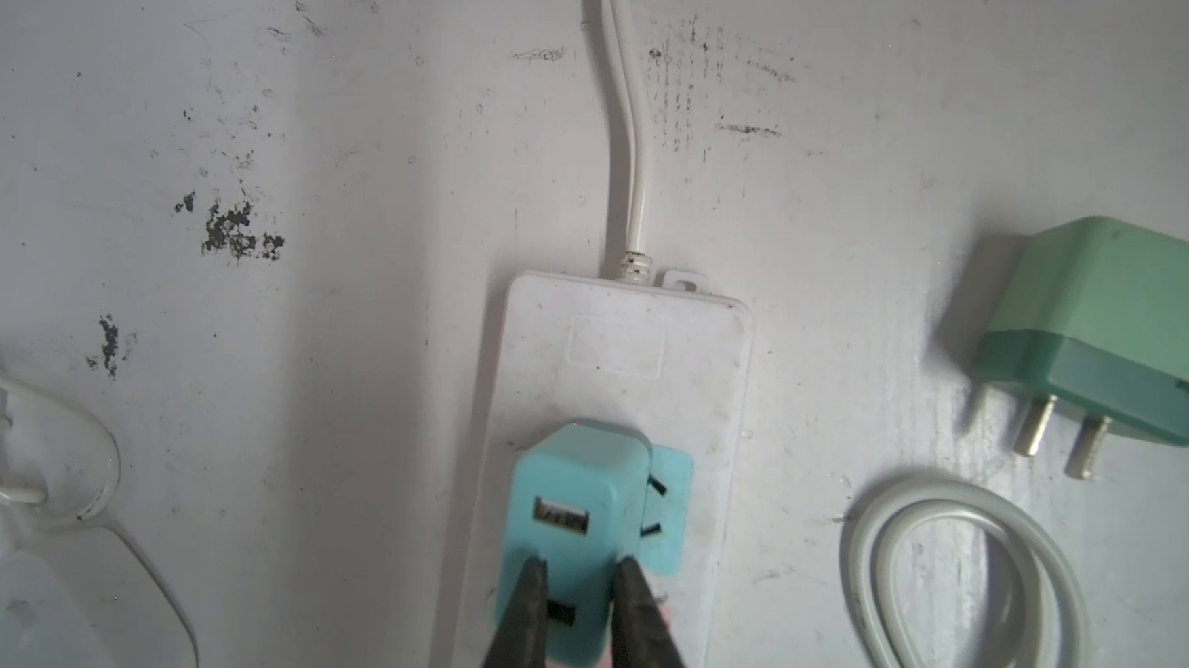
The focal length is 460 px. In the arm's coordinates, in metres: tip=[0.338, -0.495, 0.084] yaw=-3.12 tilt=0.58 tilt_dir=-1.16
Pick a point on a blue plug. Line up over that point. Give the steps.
Blue plug: at (579, 483)
Spot straight below the gripper: (575, 580)
Error right in the picture ≈ 0.001 m
Error up in the picture ≈ 0.018 m
Picture right, in the arm's axes = (cos(yaw), sin(yaw)) = (cos(-3.12), sin(-3.12)) = (-1.000, -0.022)
Picture up, in the arm's axes = (-sin(yaw), cos(yaw)) = (0.022, -1.000)
Move = error right × picture right + error up × picture up = 0.001 × (-1.000, -0.022) + 0.018 × (0.022, -1.000) = (-0.001, -0.018) m
Goal = tip + move = (0.338, -0.495) + (-0.001, -0.018) = (0.337, -0.513) m
Length of the move = √((-0.001)² + (-0.018)²) = 0.018 m
Lined up already (within 0.02 m)? 0.018 < 0.02, so yes
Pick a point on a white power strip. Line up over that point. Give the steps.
White power strip: at (628, 356)
Spot straight below the gripper: (575, 580)
Error right in the picture ≈ 0.006 m
Error up in the picture ≈ 0.042 m
Picture right, in the arm's axes = (cos(yaw), sin(yaw)) = (cos(-3.12), sin(-3.12)) = (-1.000, -0.022)
Picture up, in the arm's axes = (-sin(yaw), cos(yaw)) = (0.022, -1.000)
Move = error right × picture right + error up × picture up = 0.006 × (-1.000, -0.022) + 0.042 × (0.022, -1.000) = (-0.005, -0.042) m
Goal = tip + move = (0.338, -0.495) + (-0.005, -0.042) = (0.333, -0.537) m
Length of the move = √((-0.005)² + (-0.042)²) = 0.042 m
Lined up already (within 0.02 m)? 0.042 ≥ 0.02, so no
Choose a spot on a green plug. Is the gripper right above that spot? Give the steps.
Green plug: at (1101, 335)
Spot straight below the gripper: (575, 580)
Error right in the picture ≈ 0.126 m
Error up in the picture ≈ 0.046 m
Picture right, in the arm's axes = (cos(yaw), sin(yaw)) = (cos(-3.12), sin(-3.12)) = (-1.000, -0.022)
Picture up, in the arm's axes = (-sin(yaw), cos(yaw)) = (0.022, -1.000)
Move = error right × picture right + error up × picture up = 0.126 × (-1.000, -0.022) + 0.046 × (0.022, -1.000) = (-0.125, -0.049) m
Goal = tip + move = (0.338, -0.495) + (-0.125, -0.049) = (0.213, -0.544) m
Length of the move = √((-0.125)² + (-0.049)²) = 0.134 m
Lined up (within 0.02 m)? 0.134 ≥ 0.02, so no
